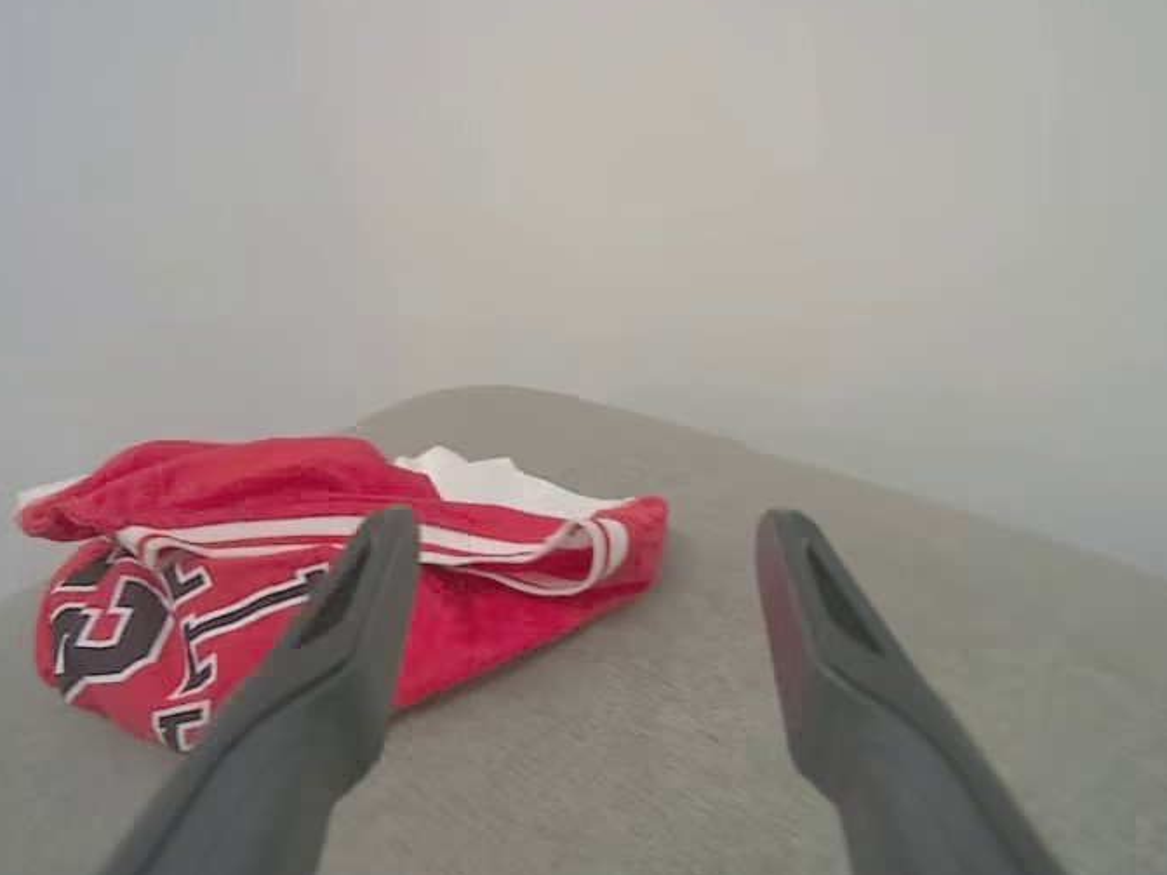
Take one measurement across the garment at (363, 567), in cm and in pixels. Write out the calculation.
Physical size ≈ 24.5 cm
Endpoints: (40, 614), (665, 525)
Apparent size = sqrt((665 - 40)^2 + (614 - 525)^2) = 631 px
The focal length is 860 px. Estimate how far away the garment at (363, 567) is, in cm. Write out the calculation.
Distance from the camera = focal length * physical size / apparent size = 860 * 24.5 / 631 = 33.4 cm
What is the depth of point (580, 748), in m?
0.286
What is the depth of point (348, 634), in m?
0.087
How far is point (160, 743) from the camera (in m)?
0.309
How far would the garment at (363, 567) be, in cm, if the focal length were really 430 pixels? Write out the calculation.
Distance from the camera = focal length * physical size / apparent size = 430 * 24.5 / 631 = 16.7 cm
